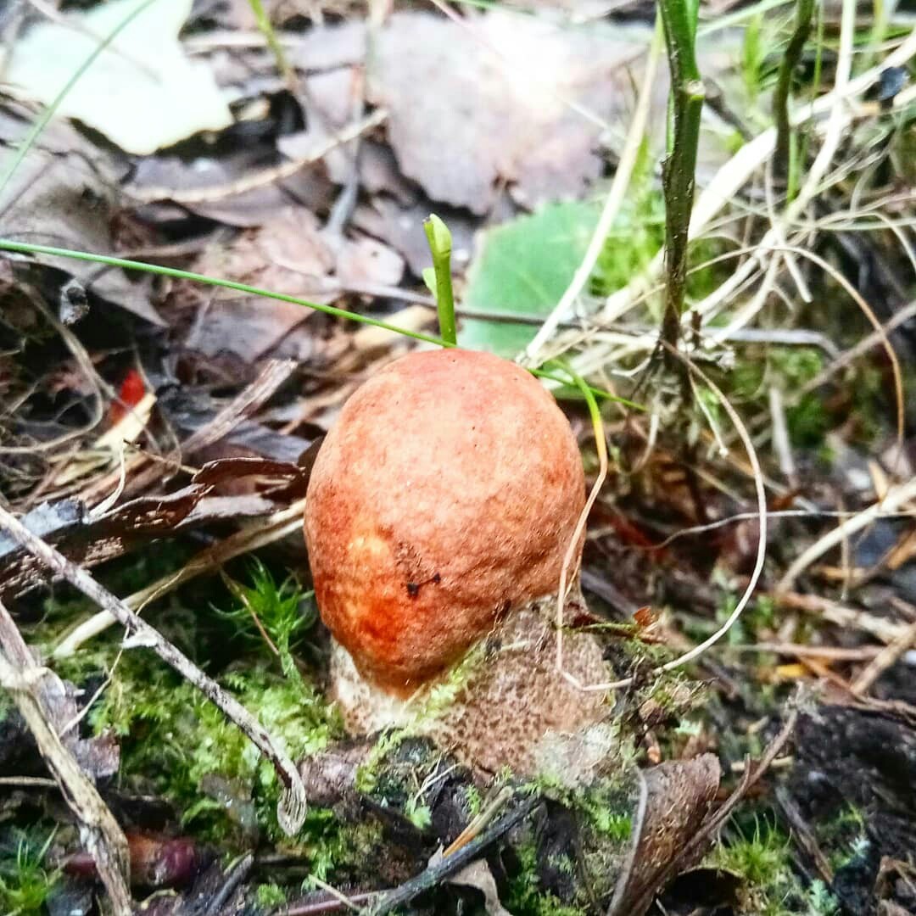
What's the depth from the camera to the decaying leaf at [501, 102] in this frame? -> roughly 29.2cm
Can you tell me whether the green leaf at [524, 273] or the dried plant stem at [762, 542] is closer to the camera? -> the dried plant stem
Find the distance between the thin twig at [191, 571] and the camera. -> roughly 21.0cm
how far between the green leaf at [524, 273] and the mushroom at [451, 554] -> roughly 9.7cm
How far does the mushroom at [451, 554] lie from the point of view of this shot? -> roughly 17.8cm
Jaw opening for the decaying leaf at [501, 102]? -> roughly 4.3cm
